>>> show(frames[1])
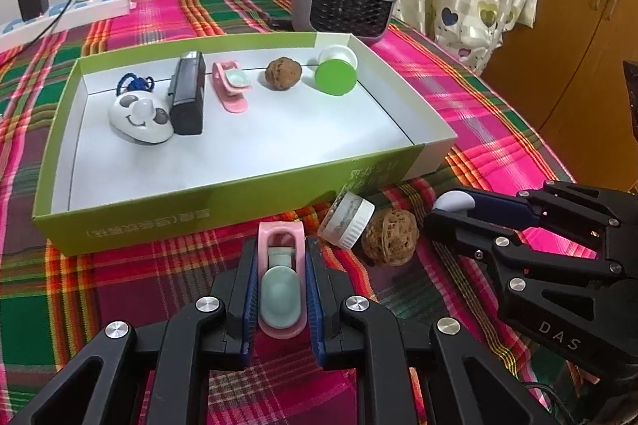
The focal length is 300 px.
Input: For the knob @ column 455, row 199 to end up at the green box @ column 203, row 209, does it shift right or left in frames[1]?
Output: left
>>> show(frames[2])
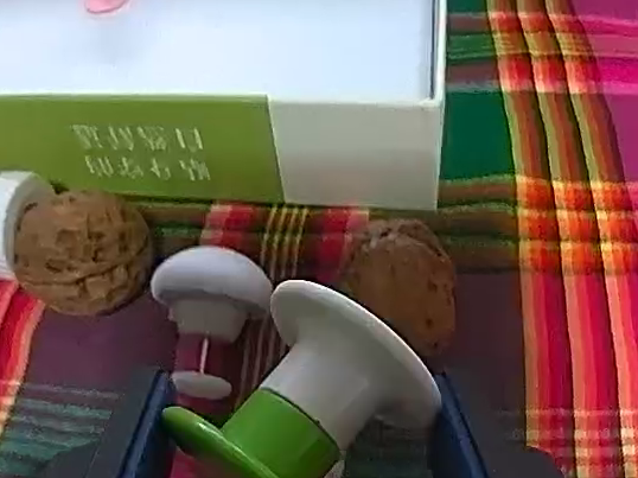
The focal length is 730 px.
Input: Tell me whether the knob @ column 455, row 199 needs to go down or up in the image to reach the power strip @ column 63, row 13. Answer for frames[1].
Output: up
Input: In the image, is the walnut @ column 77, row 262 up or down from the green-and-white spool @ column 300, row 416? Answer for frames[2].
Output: up
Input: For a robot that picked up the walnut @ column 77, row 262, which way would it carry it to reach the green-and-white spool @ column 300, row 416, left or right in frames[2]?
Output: right
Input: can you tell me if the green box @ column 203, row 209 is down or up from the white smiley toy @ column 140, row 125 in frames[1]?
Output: down
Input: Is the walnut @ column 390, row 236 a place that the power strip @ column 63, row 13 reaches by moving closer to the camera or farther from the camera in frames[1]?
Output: closer
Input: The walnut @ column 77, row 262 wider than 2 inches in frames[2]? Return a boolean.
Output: False
